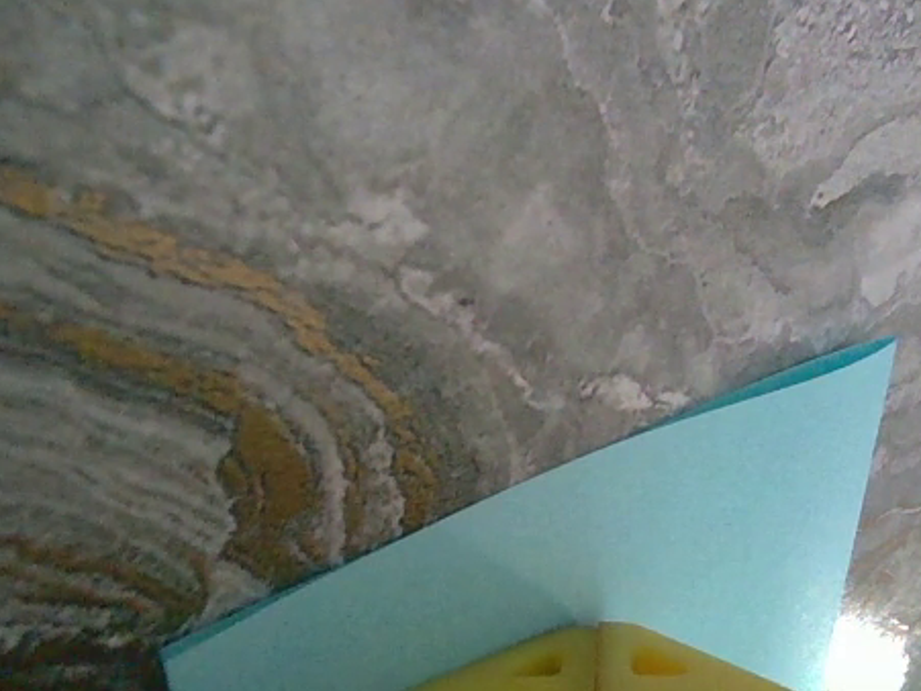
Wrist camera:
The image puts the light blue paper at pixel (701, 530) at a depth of 9.9 cm.
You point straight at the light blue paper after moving 1.4 cm right and 1.1 cm up.
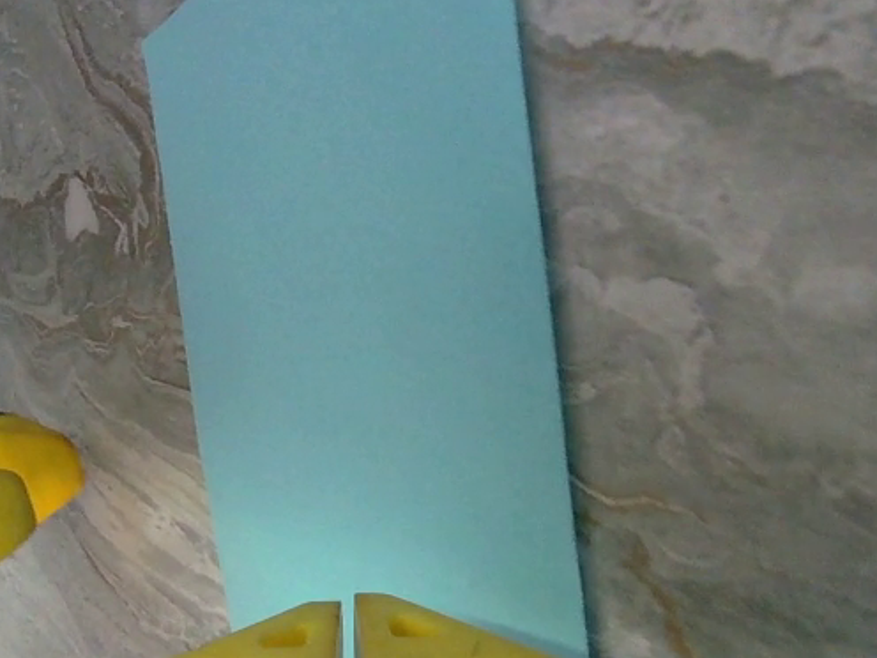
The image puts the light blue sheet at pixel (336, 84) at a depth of 12.1 cm.
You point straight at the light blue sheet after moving 0.2 cm left and 6.6 cm up.
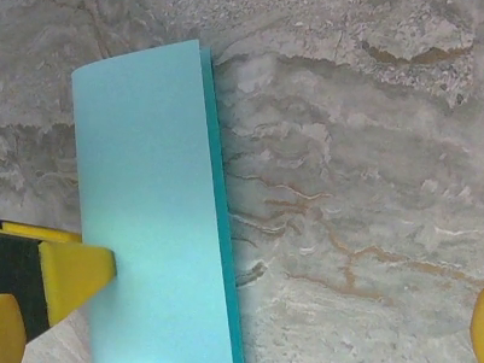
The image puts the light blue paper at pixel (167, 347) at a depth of 22.1 cm.
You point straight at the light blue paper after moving 3.7 cm left and 11.3 cm down.
